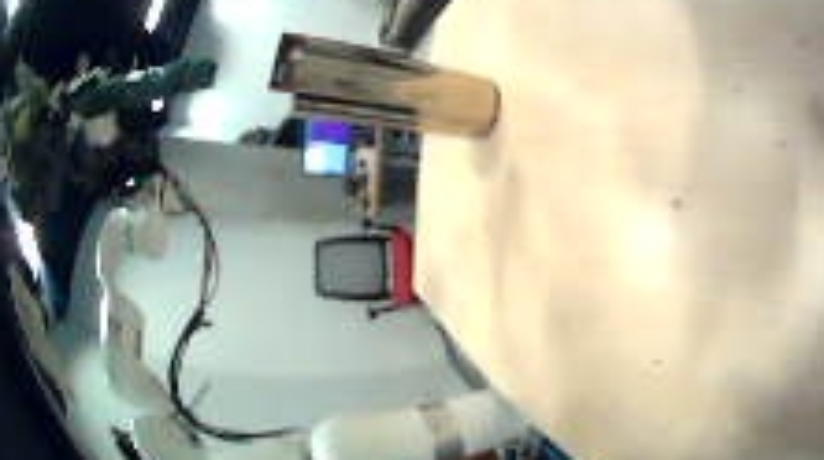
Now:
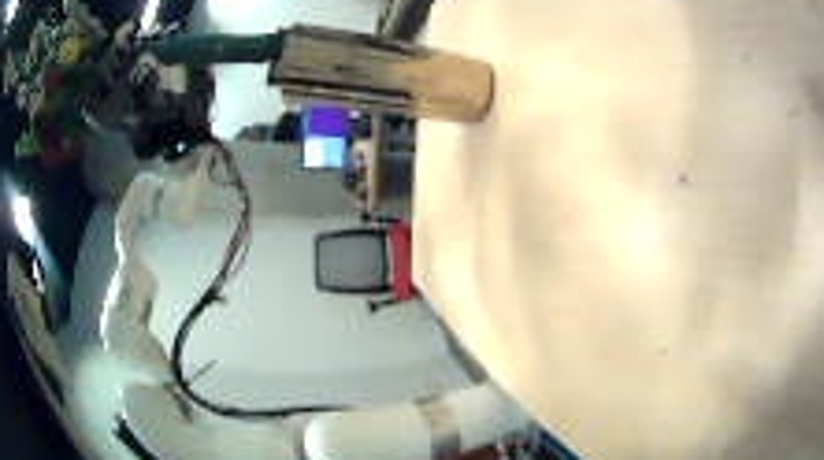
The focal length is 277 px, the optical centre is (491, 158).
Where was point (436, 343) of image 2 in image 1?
[435, 348]
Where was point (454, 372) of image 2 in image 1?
[454, 378]
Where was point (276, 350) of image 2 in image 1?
[275, 355]
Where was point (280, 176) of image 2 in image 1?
[280, 180]
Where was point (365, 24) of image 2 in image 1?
[369, 28]
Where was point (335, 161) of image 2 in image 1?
[337, 167]
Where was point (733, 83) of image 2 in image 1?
[734, 110]
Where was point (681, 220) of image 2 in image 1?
[680, 241]
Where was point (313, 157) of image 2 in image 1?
[314, 163]
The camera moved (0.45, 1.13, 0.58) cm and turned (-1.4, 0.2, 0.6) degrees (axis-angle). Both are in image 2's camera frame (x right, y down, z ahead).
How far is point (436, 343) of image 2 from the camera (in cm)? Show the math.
Match in image 1: (435, 348)
Lens distortion: too large to triangulate
Estimated depth ≈ 202.8 cm
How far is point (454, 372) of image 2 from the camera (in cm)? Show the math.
Match in image 1: (454, 378)
Lens distortion: too large to triangulate
Estimated depth ≈ 188.6 cm
